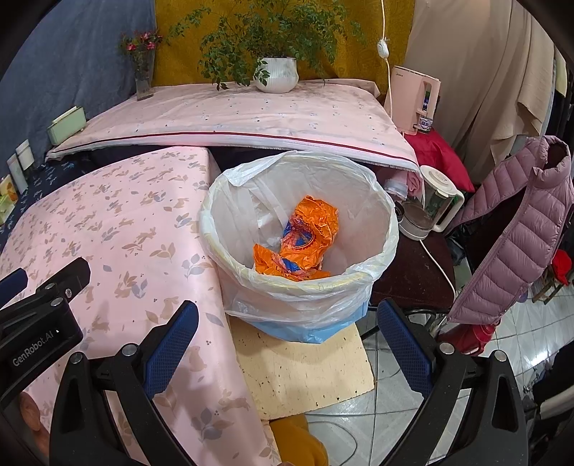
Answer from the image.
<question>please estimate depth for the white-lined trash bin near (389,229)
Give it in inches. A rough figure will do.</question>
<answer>9 in</answer>
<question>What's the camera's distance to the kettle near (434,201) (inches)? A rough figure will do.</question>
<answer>21 in</answer>
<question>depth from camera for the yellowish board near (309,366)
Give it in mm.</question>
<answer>367 mm</answer>
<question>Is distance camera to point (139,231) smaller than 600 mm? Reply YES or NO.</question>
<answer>YES</answer>
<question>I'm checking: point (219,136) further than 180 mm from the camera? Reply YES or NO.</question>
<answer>YES</answer>
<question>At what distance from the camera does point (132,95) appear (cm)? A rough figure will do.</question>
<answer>86 cm</answer>
